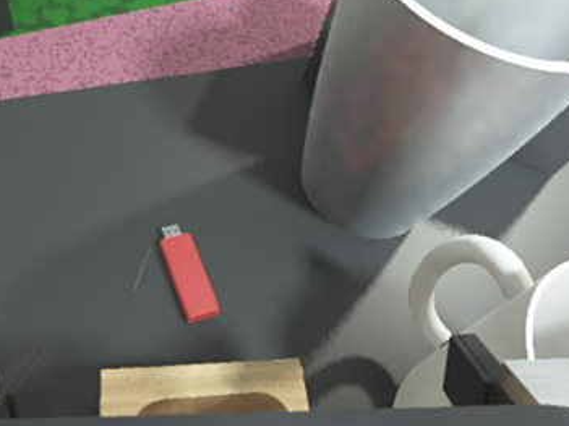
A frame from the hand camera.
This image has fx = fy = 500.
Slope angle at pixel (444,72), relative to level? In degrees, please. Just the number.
88
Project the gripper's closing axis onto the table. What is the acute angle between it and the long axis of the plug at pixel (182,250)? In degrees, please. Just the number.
69
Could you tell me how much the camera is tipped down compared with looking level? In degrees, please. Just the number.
52
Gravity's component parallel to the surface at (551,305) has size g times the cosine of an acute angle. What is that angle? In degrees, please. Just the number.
1
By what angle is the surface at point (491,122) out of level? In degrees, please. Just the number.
86
